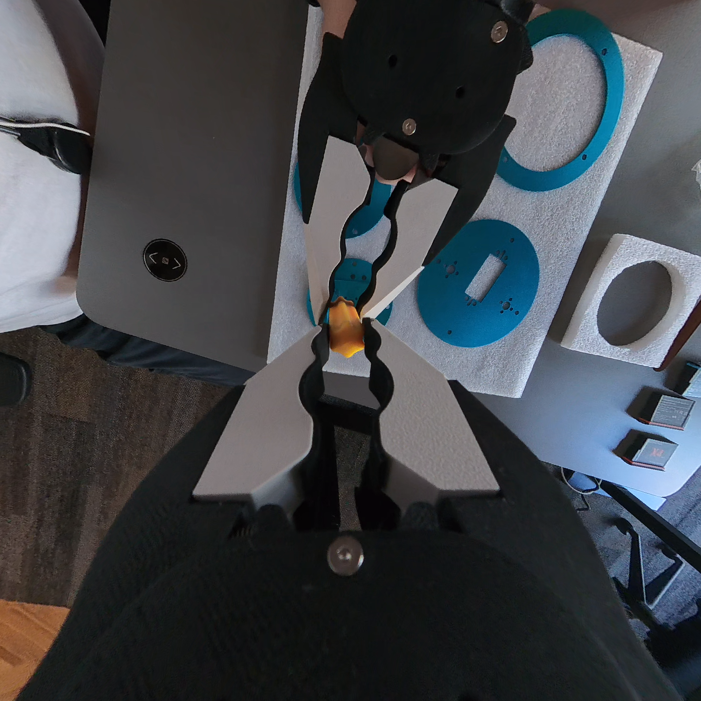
Query: Which lies at a shorter distance from the camera: the spot at pixel column 149, row 388 or the spot at pixel column 45, row 210?
Result: the spot at pixel column 45, row 210
Query: How far is it from the spot at pixel column 436, row 194 over to the spot at pixel column 355, row 450 in centimetres?
Result: ~113.9 cm
Query: Which sits closer to the camera, the spot at pixel column 355, row 450 or the spot at pixel column 173, row 318, in this frame?
Result: the spot at pixel column 173, row 318
Query: Find out if the spot at pixel column 251, row 363 is farther than 70 cm from the camera
Answer yes or no.
Result: no
Query: Of the spot at pixel column 143, row 304 and the spot at pixel column 436, row 194, which one is farther from the camera?
Result: the spot at pixel column 143, row 304
